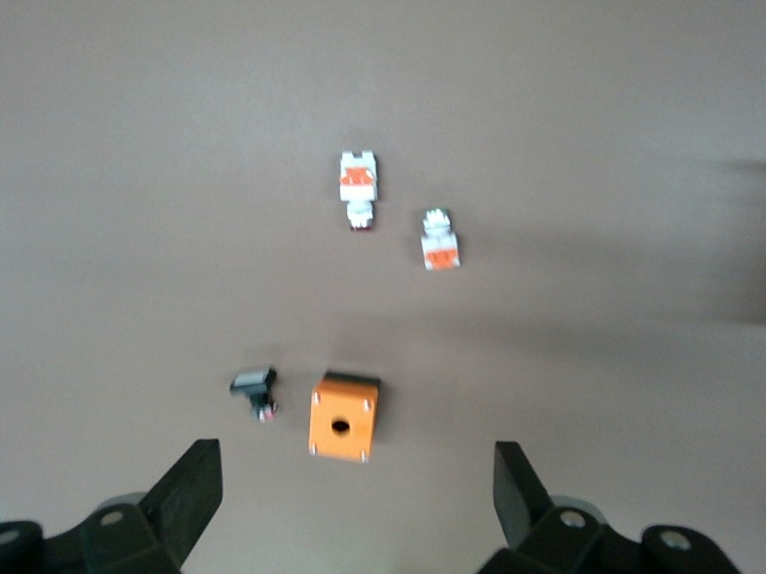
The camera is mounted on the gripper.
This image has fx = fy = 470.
For the orange box at 344,415 to reach the red button, which vertical direction in the image does it need to move?

Up

To place the red button at the black cap at 254,389, would a person move it down or up in the picture?

Down

Is the orange box at 344,415 too wide to fit between gripper fingers opened all the way to 1.5 inches? Answer yes or no.

Yes

